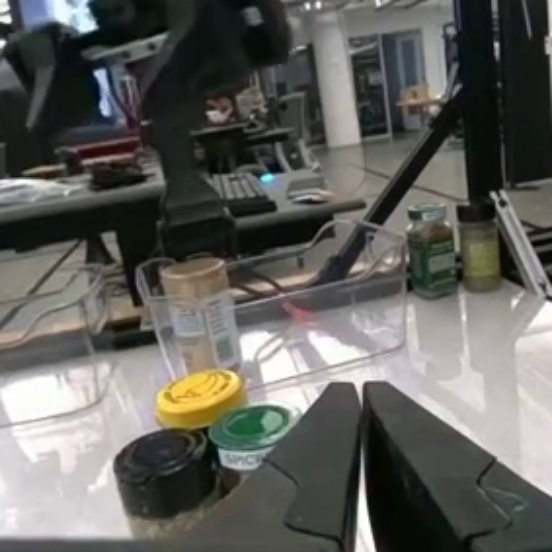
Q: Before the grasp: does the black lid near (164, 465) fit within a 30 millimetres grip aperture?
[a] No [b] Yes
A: [a]
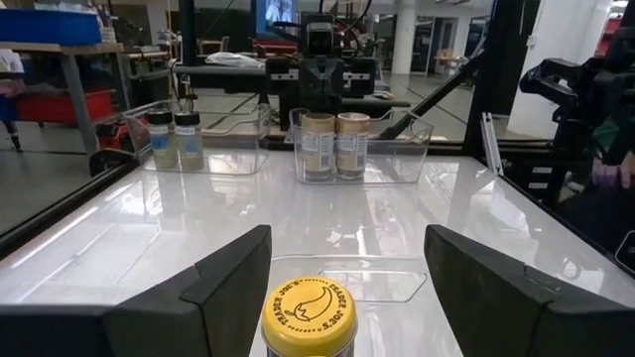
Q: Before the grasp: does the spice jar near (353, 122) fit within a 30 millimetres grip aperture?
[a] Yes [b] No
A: [b]
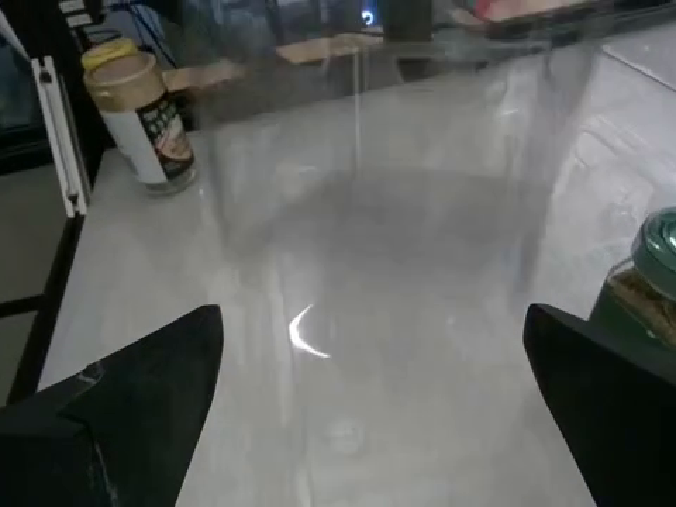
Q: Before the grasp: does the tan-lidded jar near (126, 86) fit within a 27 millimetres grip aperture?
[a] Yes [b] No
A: [b]
